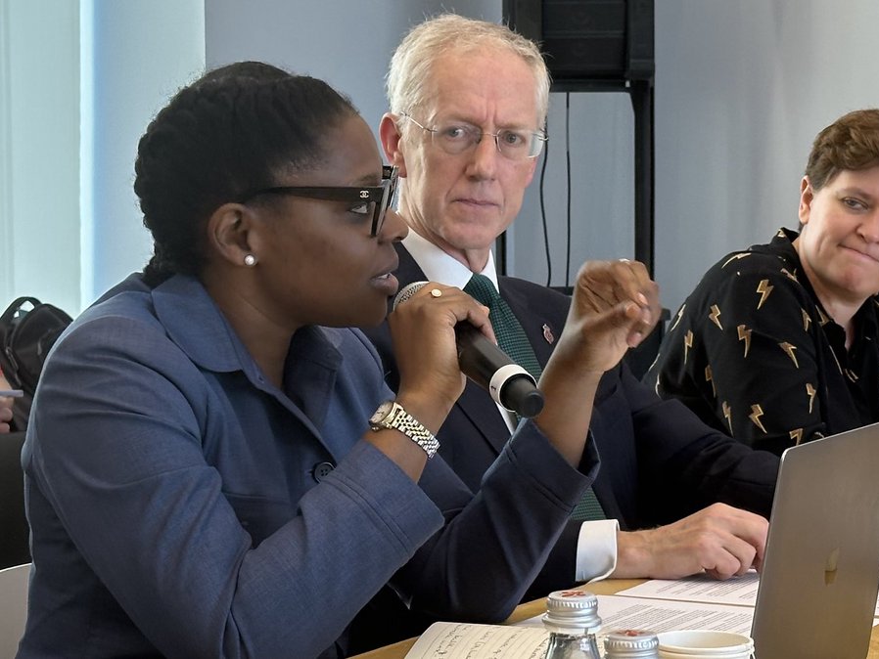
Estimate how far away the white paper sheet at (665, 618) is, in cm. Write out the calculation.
Edge pixels: (598, 614), (753, 615)
True size ≈ 14.8 cm
Size in the image = sqrt((753 - 598)^2 + (615 - 614)^2) = 155 px
Focal length ≈ 3320 px
Depth = focal length * true size / size in the image = 3320 * 14.8 / 155 = 317.0 cm
